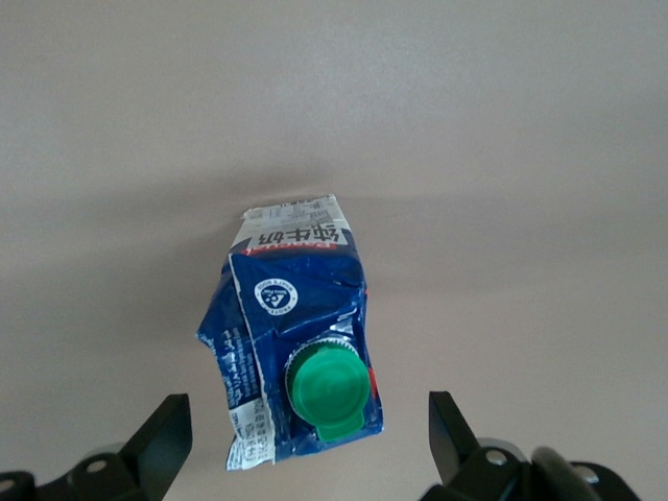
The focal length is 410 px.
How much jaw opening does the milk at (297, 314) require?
To fit around the milk at (297, 314), the fingers should spread 6 centimetres.

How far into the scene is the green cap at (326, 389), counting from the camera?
In camera coordinates, the green cap at (326, 389) has a depth of 15 centimetres.

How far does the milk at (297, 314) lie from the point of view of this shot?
Seen from the camera, the milk at (297, 314) lies at a depth of 15 centimetres.

